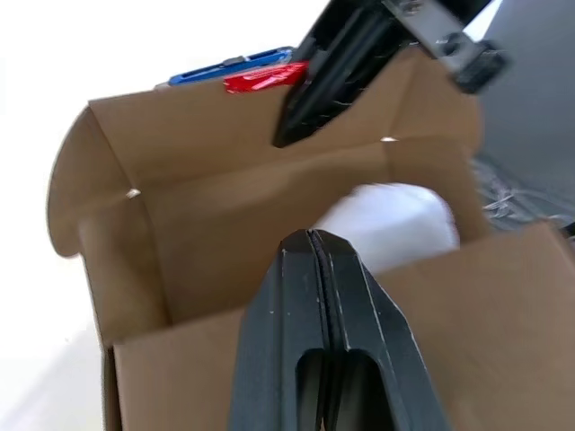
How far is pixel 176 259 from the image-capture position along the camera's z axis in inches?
7.63

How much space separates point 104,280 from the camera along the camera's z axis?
0.483 ft

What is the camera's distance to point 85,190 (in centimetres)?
16.3

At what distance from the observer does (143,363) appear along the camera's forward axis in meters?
0.089

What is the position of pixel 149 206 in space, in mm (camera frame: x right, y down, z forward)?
(-79, -6, 202)

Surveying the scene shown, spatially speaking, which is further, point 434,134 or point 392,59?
point 434,134

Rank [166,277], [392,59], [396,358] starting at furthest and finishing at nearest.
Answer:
[166,277] → [392,59] → [396,358]

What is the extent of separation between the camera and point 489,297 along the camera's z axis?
3.87 inches

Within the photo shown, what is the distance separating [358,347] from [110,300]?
122 millimetres

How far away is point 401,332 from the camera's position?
0.062 metres

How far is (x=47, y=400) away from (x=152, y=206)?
0.109 m

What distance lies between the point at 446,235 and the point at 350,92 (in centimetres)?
8.0

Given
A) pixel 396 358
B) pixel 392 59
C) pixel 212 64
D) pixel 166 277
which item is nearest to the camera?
pixel 396 358

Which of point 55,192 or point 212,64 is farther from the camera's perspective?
point 212,64

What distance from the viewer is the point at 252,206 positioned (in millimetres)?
202

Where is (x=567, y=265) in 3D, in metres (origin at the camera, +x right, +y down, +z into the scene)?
(0.083, 0.014, 0.103)

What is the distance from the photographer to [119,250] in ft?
0.548

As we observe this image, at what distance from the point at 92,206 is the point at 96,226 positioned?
0.43 inches

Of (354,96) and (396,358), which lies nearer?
(396,358)

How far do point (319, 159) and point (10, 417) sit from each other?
8.10 inches

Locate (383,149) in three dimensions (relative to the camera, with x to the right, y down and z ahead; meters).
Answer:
(0.062, -0.043, 0.225)

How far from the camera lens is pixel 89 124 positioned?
0.152 meters

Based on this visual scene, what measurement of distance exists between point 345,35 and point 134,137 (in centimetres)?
10.4
